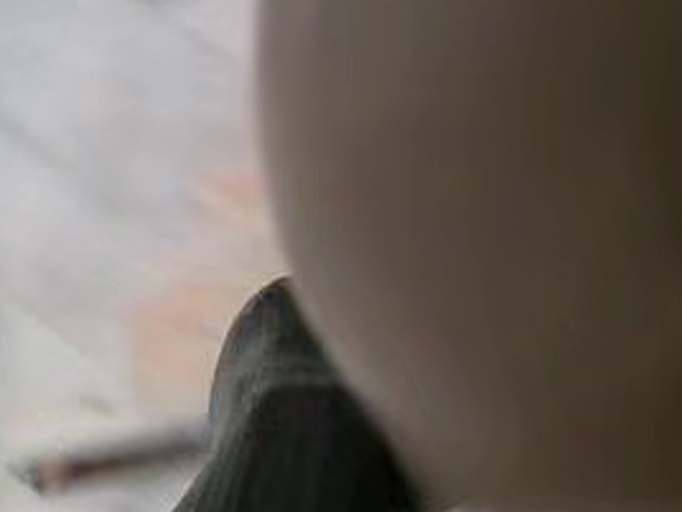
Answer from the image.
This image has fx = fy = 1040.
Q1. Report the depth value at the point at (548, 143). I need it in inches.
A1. 4.3 inches

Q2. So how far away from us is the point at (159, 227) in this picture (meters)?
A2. 0.924 meters

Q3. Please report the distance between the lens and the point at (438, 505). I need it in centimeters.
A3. 9.6 centimeters

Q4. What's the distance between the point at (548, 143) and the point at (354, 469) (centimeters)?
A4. 4.4 centimeters

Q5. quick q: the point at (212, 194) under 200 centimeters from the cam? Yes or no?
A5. yes

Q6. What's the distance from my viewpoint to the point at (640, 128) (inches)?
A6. 4.2 inches

